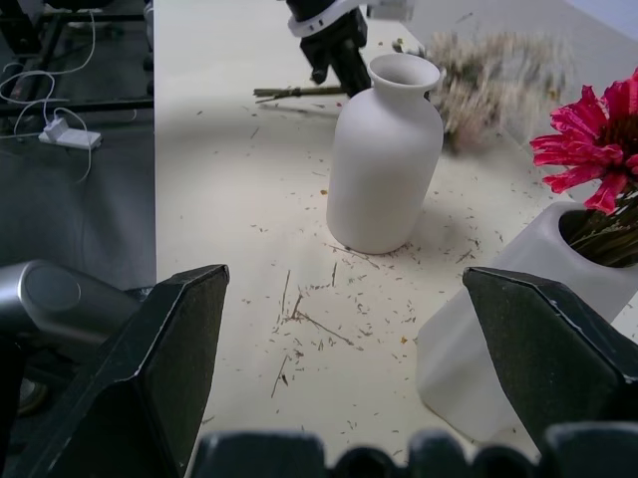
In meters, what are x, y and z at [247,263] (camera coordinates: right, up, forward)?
(-0.051, -0.020, 0.301)

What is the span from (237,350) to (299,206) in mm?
139

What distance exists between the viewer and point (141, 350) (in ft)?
0.199

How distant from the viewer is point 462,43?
0.372 metres

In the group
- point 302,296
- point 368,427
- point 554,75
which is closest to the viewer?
point 368,427

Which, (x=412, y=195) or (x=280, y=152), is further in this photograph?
(x=280, y=152)

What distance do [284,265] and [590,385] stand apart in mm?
249

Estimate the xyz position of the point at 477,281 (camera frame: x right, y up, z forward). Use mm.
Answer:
(42, -11, 102)

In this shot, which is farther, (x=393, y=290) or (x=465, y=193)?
(x=465, y=193)

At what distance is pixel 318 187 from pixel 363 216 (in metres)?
0.090

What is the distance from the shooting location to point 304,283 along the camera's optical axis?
0.962ft

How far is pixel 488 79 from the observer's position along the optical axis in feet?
1.194

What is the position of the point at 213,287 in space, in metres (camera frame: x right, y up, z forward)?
(-0.023, -0.012, 0.092)

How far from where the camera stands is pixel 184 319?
0.072 meters

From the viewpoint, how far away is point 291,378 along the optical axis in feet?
0.806

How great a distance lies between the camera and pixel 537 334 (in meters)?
0.075

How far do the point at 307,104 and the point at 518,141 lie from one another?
0.788 ft

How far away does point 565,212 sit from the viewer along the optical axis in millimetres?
155

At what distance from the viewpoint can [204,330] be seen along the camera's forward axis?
0.084 m

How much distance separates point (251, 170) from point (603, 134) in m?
0.292

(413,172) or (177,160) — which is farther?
(177,160)

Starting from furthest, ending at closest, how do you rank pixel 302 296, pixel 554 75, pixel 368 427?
pixel 554 75 → pixel 302 296 → pixel 368 427
